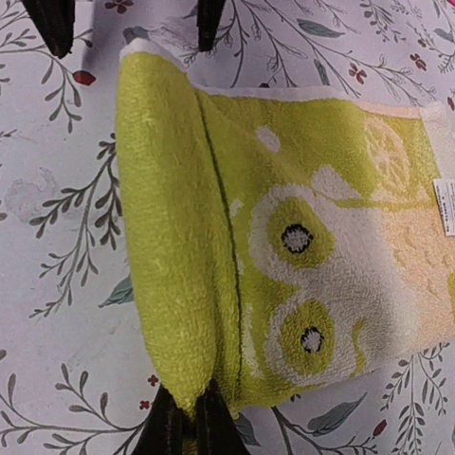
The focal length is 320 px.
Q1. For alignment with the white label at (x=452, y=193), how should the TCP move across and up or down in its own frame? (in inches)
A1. right: 5.5, up: 1.9

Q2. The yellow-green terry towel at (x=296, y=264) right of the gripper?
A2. Yes

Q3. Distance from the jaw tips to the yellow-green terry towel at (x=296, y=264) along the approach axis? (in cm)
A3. 3.0

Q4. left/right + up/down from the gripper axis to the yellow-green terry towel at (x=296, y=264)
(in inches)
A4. right: 1.5, up: 1.1

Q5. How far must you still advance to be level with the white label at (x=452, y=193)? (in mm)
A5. 60

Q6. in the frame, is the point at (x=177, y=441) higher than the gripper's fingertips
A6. No

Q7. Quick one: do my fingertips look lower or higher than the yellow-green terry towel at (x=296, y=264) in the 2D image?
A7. Lower

